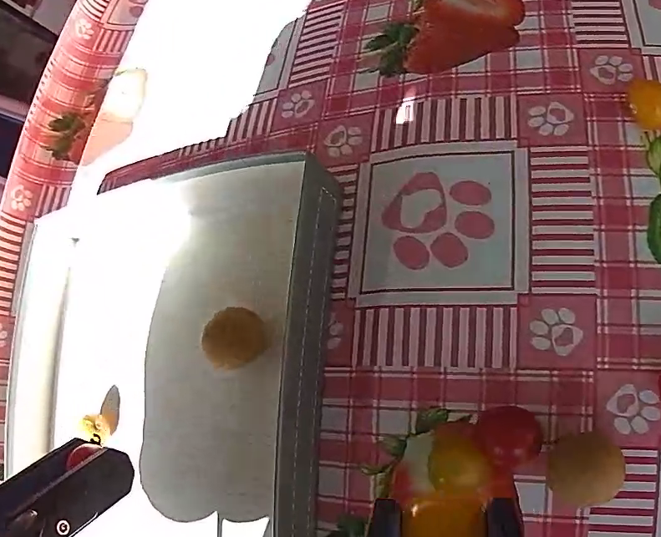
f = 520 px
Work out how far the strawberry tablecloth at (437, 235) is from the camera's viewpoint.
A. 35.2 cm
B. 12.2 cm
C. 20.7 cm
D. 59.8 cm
C. 20.7 cm

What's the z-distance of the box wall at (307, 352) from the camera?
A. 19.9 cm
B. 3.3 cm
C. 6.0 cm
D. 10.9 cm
A. 19.9 cm

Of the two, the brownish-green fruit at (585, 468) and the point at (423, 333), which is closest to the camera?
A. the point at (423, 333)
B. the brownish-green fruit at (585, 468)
B. the brownish-green fruit at (585, 468)

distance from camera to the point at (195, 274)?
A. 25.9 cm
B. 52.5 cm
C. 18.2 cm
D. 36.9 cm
A. 25.9 cm

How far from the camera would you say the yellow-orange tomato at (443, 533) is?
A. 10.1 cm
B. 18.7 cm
A. 10.1 cm

